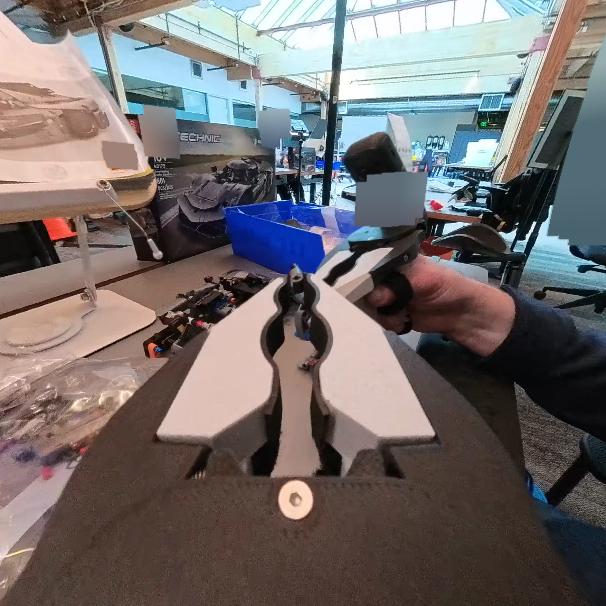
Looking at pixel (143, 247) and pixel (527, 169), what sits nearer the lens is pixel (143, 247).
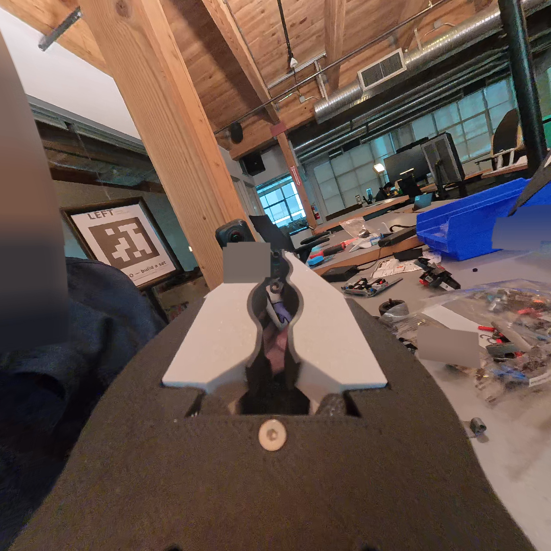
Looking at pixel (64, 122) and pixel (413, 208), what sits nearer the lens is pixel (413, 208).
